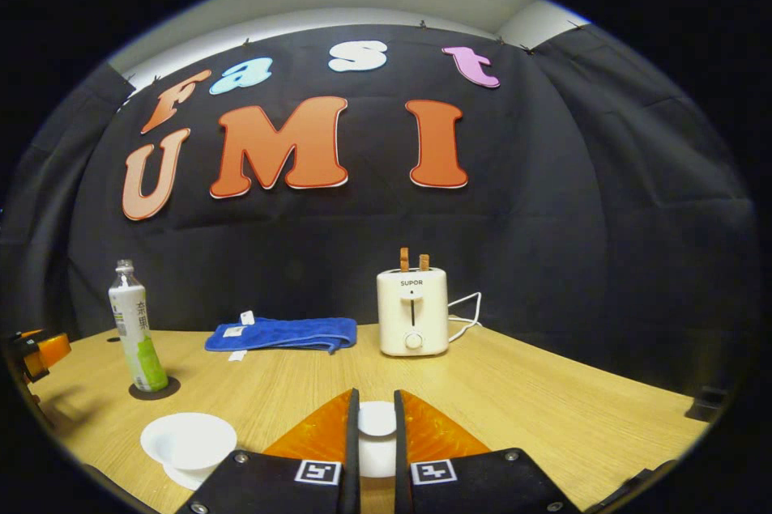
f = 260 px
Q1. In the image, to move the white toaster to the dark round coaster at (171, 388), is the direction down or up?
a. up b. down
A1. b. down

Q2. If the robot picked up the dark round coaster at (171, 388), would it need to carry it left or right to reach the white toaster?
a. right b. left
A2. a. right

Q3. With the dark round coaster at (171, 388) as the goal, is the required motion of the blue towel at (326, 334) to the left or to the right in the image?
a. left b. right
A3. a. left

Q4. For the blue towel at (326, 334) to reach the dark round coaster at (171, 388), which depth direction relative to the camera is needed: farther or closer?
a. farther b. closer
A4. b. closer

Q5. Is the white toaster narrow enough for the jaws at an opening of 300 mm?
a. Yes b. No
A5. a. Yes

